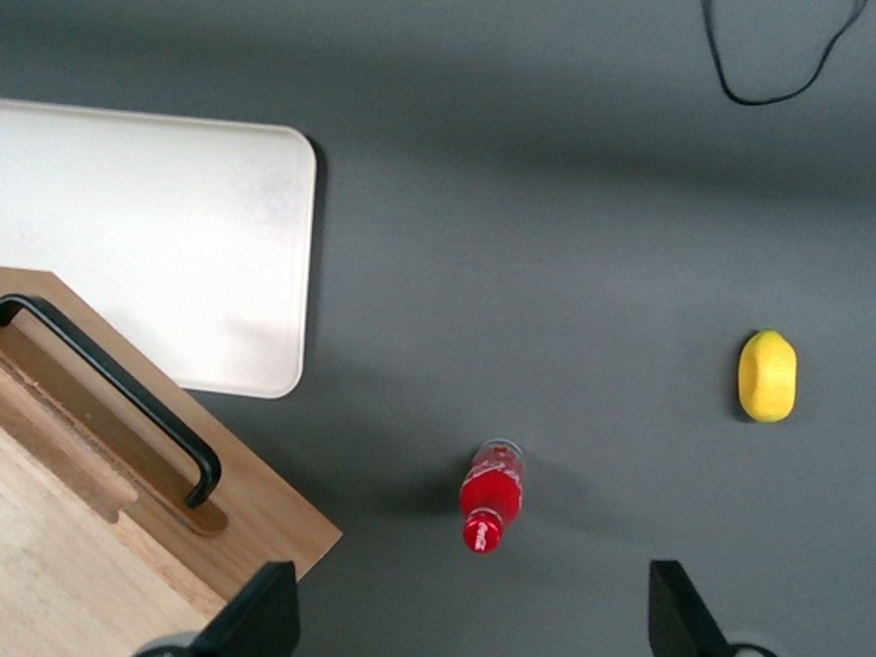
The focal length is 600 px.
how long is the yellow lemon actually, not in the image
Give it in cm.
Around 8.5 centimetres, longest side.
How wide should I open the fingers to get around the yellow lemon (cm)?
Just about 5.1 centimetres.
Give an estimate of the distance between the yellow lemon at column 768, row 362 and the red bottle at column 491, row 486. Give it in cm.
About 27.5 centimetres.
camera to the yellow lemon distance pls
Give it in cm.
It's about 54.1 centimetres away.
